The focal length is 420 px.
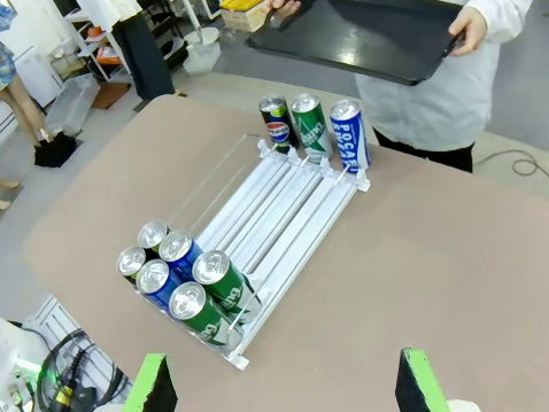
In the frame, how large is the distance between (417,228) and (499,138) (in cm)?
148.8

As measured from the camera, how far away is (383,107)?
2.993ft

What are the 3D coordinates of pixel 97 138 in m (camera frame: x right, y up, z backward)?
(-1.311, 0.510, -2.867)

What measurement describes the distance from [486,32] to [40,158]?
10.145 feet

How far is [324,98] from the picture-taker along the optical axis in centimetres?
232.1

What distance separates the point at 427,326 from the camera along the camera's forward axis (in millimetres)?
530

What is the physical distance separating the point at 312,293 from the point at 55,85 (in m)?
3.997

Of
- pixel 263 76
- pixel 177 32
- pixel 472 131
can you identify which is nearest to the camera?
pixel 472 131

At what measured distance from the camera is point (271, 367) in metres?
0.563

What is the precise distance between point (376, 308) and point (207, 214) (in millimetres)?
372

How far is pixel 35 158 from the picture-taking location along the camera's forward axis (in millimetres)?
2859

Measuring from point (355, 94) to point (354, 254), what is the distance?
1.810 m

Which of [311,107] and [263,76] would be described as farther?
[263,76]

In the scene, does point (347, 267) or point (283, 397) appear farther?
point (347, 267)

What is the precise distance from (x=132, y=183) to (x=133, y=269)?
389 millimetres

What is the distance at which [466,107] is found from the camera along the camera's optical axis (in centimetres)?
80.2

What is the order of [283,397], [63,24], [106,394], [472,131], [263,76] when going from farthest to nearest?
1. [63,24]
2. [263,76]
3. [472,131]
4. [106,394]
5. [283,397]

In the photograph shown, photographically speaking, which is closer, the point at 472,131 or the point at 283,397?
the point at 283,397

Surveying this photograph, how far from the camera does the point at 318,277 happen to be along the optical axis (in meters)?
0.631

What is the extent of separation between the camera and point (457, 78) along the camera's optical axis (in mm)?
748

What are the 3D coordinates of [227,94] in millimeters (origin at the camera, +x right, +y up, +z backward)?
(-306, 726, -2641)

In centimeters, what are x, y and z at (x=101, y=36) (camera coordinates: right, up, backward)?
(-132.4, 130.5, -281.6)

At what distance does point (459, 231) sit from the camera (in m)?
0.601
